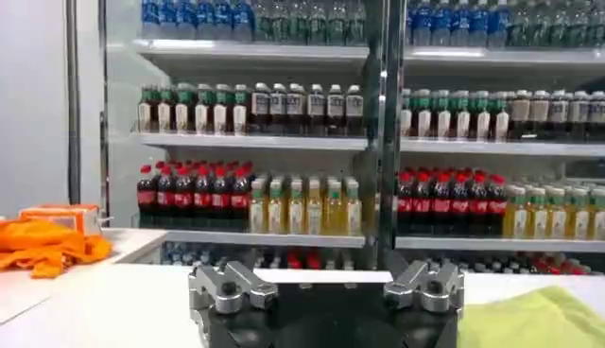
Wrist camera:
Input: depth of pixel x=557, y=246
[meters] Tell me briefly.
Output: The camera is 1.124 m from pixel x=557, y=246.
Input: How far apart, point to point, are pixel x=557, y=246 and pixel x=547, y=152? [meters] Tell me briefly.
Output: 0.342 m or so.
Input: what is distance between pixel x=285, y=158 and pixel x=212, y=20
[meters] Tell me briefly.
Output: It comes to 0.640 m.
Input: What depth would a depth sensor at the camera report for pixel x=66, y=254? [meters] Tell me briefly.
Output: Around 0.635 m.
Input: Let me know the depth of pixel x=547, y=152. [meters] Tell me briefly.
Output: Its depth is about 1.139 m.
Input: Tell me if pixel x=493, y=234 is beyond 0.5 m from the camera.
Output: Yes.
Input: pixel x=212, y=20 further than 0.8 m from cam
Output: Yes.
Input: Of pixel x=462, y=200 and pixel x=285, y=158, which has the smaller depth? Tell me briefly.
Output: Pretty sure it's pixel x=462, y=200.
